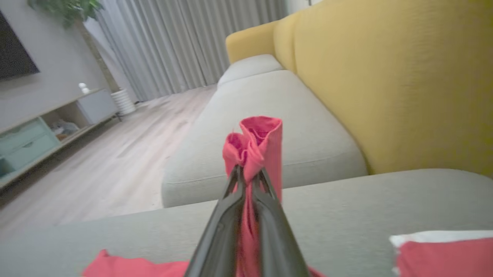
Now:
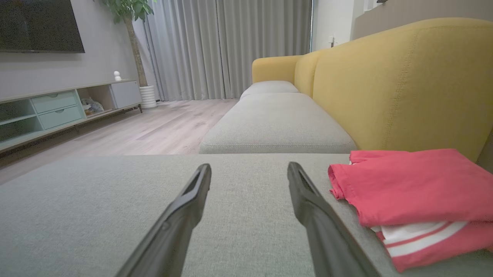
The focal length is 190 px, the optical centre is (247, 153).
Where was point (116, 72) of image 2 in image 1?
[81, 84]
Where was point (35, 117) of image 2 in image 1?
[4, 159]
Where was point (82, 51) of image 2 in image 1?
[36, 71]
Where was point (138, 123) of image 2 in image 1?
[117, 135]
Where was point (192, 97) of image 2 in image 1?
[172, 91]
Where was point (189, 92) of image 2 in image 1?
[166, 86]
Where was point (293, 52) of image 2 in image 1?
[269, 17]
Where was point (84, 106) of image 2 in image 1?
[56, 131]
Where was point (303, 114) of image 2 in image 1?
[285, 109]
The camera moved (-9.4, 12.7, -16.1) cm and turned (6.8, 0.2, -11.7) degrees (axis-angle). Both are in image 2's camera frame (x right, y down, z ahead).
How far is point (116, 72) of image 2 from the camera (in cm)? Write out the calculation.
Same point in image 1: (81, 84)
Lens distortion: too large to triangulate
Depth by eye ≈ 259.5 cm
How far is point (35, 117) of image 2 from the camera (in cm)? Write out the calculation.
Same point in image 1: (4, 159)
Lens distortion: too large to triangulate
Depth by eye ≈ 154.5 cm
